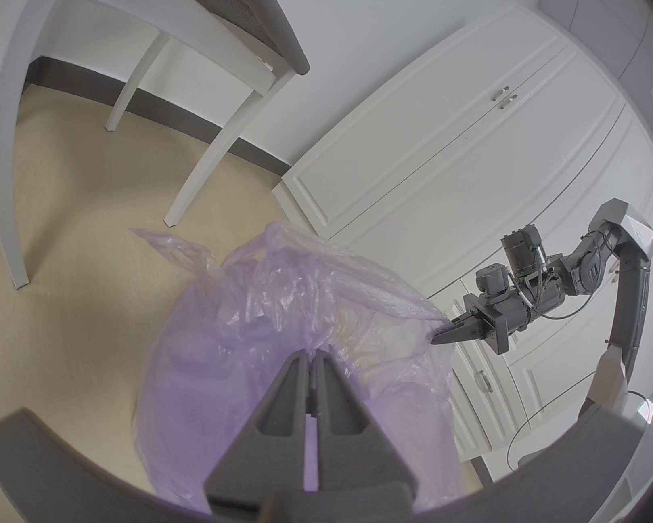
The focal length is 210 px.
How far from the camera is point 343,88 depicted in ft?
2.834

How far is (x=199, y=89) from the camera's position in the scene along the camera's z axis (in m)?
0.515

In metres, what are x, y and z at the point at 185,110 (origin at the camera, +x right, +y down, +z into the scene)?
(-0.510, -0.548, 0.548)

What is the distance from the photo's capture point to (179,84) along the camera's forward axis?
455 millimetres

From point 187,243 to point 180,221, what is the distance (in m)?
0.076

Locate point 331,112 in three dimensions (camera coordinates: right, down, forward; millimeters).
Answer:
(44, -804, 976)

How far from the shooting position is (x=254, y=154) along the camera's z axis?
0.952 meters

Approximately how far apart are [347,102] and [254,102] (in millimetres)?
942

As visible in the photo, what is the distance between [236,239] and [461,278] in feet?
2.427

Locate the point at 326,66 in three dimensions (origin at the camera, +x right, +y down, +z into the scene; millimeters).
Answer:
(21, -852, 702)

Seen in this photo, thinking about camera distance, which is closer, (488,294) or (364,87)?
(488,294)

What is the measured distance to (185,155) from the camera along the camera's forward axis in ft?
1.871

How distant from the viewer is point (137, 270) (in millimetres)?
292

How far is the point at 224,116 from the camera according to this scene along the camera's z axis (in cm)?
67.8

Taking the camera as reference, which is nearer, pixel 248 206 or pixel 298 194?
pixel 248 206

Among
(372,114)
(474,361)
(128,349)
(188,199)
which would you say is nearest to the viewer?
(128,349)

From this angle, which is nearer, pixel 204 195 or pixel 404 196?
pixel 204 195

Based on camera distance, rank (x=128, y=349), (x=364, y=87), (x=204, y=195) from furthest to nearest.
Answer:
(x=364, y=87), (x=204, y=195), (x=128, y=349)

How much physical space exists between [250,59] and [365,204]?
0.655 metres

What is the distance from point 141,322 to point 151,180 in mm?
374

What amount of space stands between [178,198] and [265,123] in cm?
68.5

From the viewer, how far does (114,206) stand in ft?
0.964

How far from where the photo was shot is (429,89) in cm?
64.0
